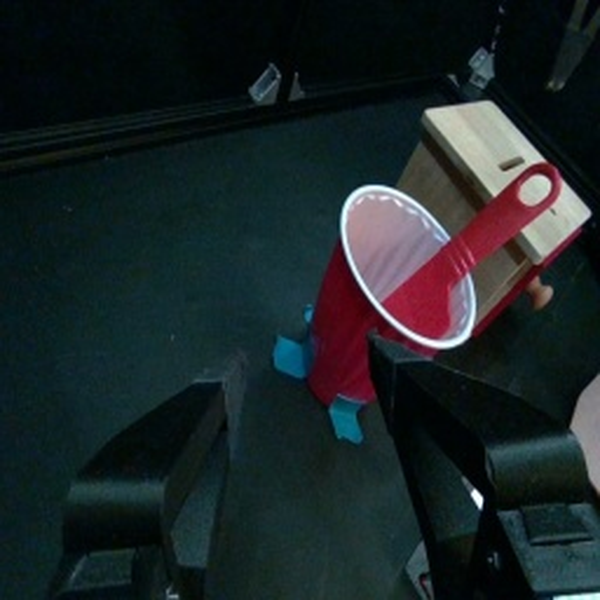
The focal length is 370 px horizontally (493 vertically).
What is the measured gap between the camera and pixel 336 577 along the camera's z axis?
0.840 feet

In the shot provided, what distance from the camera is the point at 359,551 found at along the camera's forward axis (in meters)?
0.27

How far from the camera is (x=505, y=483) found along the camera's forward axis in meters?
0.07

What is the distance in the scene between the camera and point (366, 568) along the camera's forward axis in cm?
26.5

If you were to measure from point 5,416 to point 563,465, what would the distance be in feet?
0.98

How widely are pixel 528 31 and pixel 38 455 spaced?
989 mm

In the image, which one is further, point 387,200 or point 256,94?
point 256,94

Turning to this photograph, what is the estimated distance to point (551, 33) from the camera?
747mm

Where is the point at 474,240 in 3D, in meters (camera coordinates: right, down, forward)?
(0.118, -0.032, 0.249)

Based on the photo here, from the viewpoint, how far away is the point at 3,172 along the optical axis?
0.32m

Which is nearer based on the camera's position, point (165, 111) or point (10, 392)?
point (10, 392)

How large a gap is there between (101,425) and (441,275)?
0.25 metres

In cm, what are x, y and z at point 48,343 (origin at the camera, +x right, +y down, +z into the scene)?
(-18.7, 2.3, 26.8)

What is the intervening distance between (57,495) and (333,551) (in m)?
0.19

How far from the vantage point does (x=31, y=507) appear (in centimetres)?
22.2

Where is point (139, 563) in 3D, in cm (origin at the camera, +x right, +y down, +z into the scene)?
(-3.0, 3.7, 6.8)

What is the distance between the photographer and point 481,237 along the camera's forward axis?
247 millimetres

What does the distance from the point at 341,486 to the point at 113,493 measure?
242mm

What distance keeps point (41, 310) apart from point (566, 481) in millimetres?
325

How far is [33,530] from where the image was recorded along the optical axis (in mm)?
218

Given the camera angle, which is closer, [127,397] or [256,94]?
[127,397]

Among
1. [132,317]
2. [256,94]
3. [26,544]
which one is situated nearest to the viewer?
[26,544]

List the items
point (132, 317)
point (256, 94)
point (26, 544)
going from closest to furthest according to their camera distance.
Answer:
1. point (26, 544)
2. point (132, 317)
3. point (256, 94)
